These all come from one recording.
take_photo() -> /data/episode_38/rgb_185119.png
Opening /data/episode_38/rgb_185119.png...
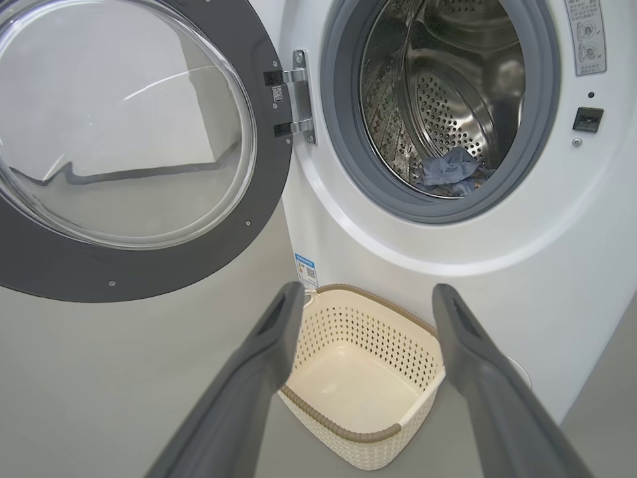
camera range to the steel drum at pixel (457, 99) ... 0.658m
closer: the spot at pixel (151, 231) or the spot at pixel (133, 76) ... the spot at pixel (133, 76)
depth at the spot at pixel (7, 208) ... 0.391m
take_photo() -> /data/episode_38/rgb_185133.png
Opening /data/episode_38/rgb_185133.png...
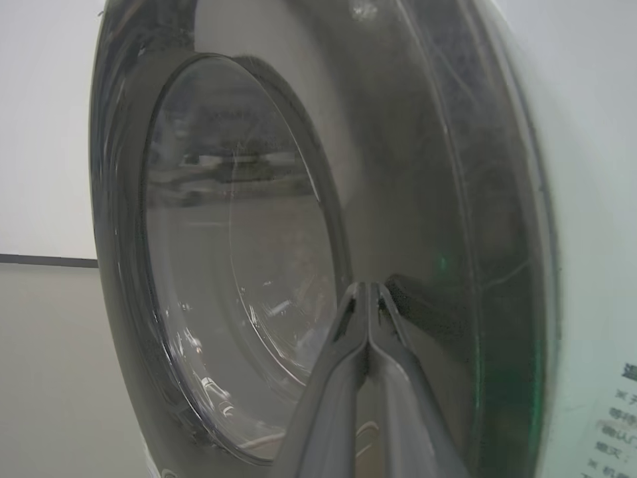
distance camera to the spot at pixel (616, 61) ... 0.077m
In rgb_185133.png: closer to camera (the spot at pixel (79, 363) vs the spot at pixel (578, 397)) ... the spot at pixel (578, 397)
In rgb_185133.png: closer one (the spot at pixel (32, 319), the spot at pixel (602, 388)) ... the spot at pixel (602, 388)
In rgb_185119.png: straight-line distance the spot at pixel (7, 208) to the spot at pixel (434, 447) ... 0.621m
